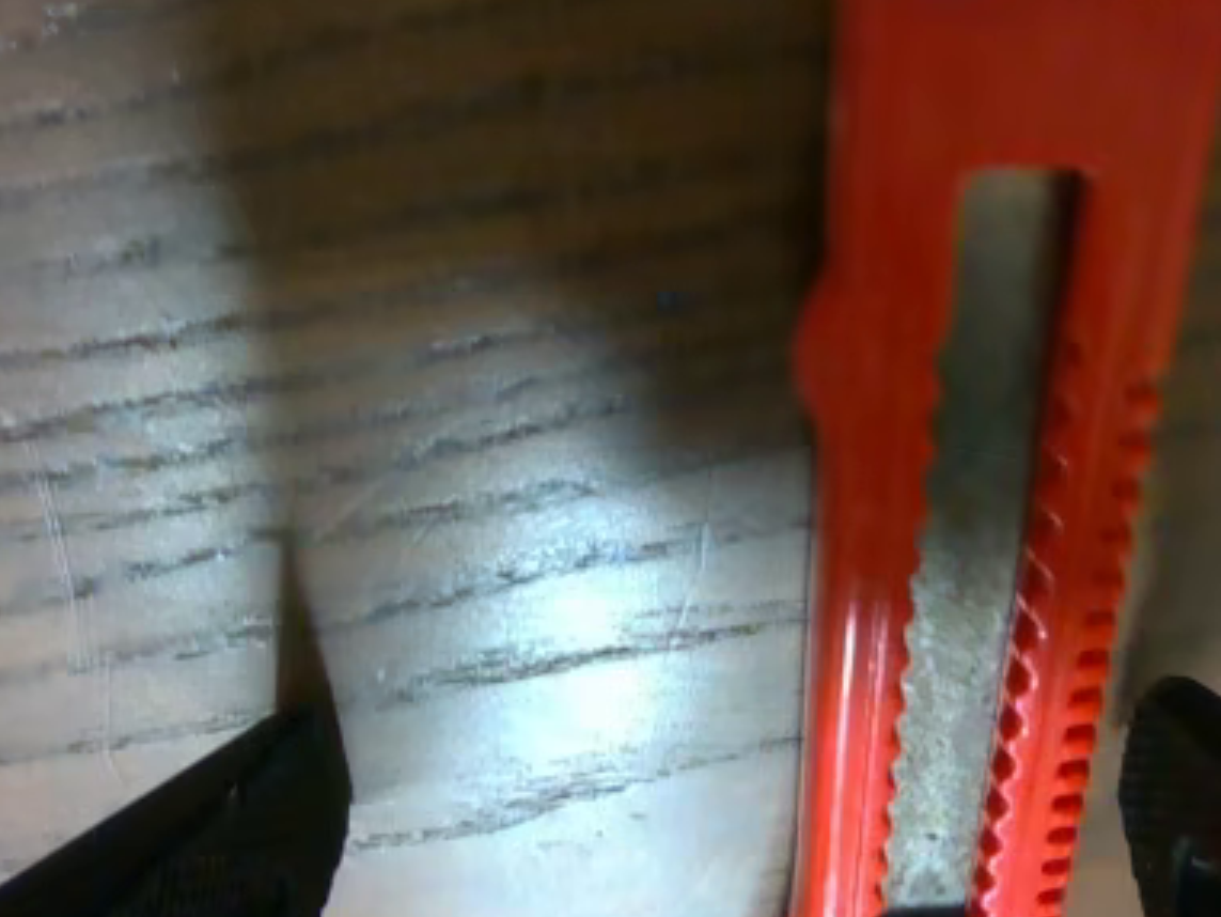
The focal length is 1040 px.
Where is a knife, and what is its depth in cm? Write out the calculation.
Location: (982, 440)
Edges: (807, 405), (1148, 445)
Size in pixels = √((1148 − 807)² + (445 − 405)²) = 343 px
Real size ≈ 2.7 cm
Distance from the camera = focal length × real size / size in pixels = 1040 × 2.7 / 343 = 8.2 cm
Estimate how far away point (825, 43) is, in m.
0.071
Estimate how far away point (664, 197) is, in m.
0.075
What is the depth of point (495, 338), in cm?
7.9
